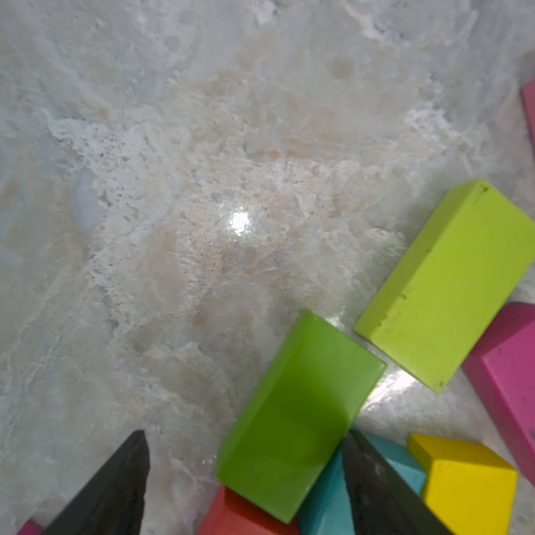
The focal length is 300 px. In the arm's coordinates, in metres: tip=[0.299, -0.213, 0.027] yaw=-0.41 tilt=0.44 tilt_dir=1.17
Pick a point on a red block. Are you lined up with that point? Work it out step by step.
Red block: pixel (238, 513)
Going straight down, the gripper lands at: (247, 435)
Error right in the image ≈ -0.003 m
Error up in the image ≈ -0.026 m
Image right, in the arm's axes = (cos(yaw), sin(yaw)) = (cos(-0.41), sin(-0.41)) = (0.917, -0.399)
Image up, in the arm's axes = (-sin(yaw), cos(yaw)) = (0.399, 0.917)
Move = error right × image right + error up × image up = -0.003 × (0.917, -0.399) + (-0.026) × (0.399, 0.917) = (-0.013, -0.023) m
Target = tip + move = (0.299, -0.213) + (-0.013, -0.023) = (0.286, -0.236) m
Distance to move = √((-0.013)² + (-0.023)²) = 0.026 m
Lined up (within 0.02 m)? 0.026 ≥ 0.02, so no
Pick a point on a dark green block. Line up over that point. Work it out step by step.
Dark green block: pixel (298, 417)
Going straight down, the gripper lands at: (247, 435)
Error right in the image ≈ 0.017 m
Error up in the image ≈ 0.005 m
Image right, in the arm's axes = (cos(yaw), sin(yaw)) = (cos(-0.41), sin(-0.41)) = (0.917, -0.399)
Image up, in the arm's axes = (-sin(yaw), cos(yaw)) = (0.399, 0.917)
Move = error right × image right + error up × image up = 0.017 × (0.917, -0.399) + 0.005 × (0.399, 0.917) = (0.018, -0.002) m
Target = tip + move = (0.299, -0.213) + (0.018, -0.002) = (0.317, -0.215) m
Distance to move = √(0.018² + (-0.002)²) = 0.018 m
Lined up already (within 0.02 m)? 0.018 < 0.02, so yes
